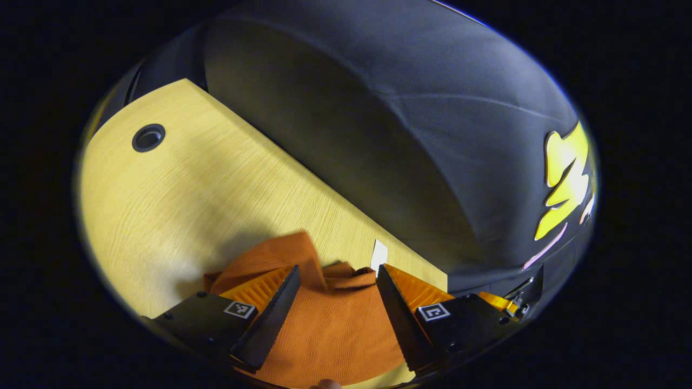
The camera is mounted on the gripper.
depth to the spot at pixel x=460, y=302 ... 6.0cm
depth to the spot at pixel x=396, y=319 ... 8.0cm
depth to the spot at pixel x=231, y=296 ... 6.9cm
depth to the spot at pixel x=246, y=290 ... 8.1cm
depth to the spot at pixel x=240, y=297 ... 7.1cm
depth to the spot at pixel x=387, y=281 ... 11.5cm
